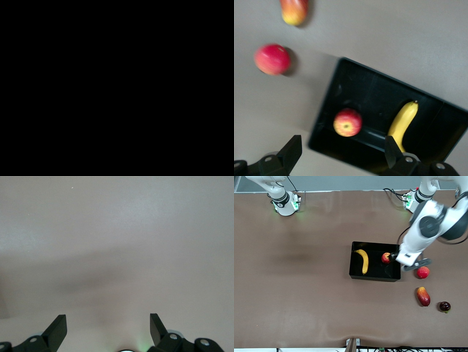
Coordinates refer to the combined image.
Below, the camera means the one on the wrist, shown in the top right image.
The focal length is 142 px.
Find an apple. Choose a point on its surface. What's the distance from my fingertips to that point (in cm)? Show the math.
Where the fingertips would meet: pixel (343, 143), depth ≈ 16.4 cm
Apple: pixel (347, 122), depth ≈ 35.9 cm
Ahead = object depth - fingertip depth = 35.9 - 16.4 = 19.5 cm
Right of the fingertips ≈ 0.0 cm
Down from the fingertips ≈ 2.1 cm
Straight-line distance = √(ahead² + right² + down²) = √(19.5² + 0.0² + 2.1²) = 19.6 cm
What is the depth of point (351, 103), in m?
0.416
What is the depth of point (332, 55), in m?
0.385
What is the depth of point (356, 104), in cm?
41.6
